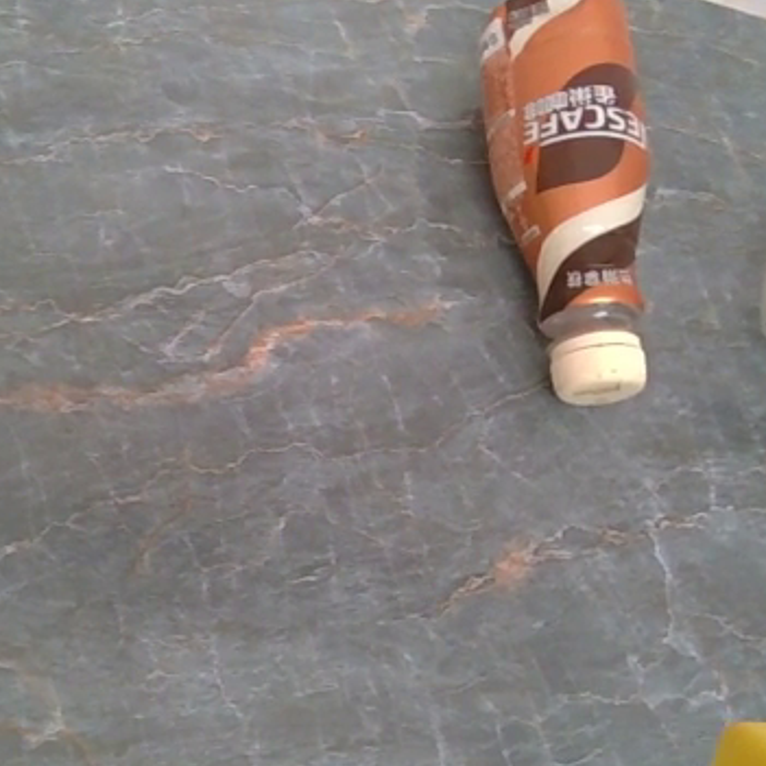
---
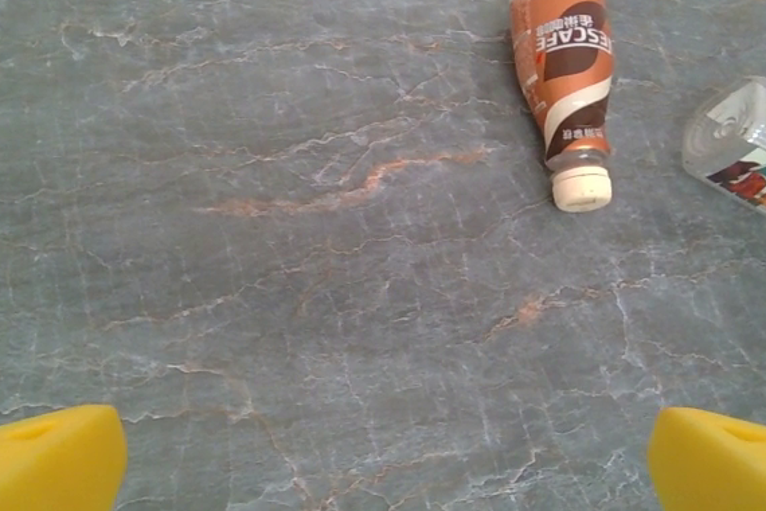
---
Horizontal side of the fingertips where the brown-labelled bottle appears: right
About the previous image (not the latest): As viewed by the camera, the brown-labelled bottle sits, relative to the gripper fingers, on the right.
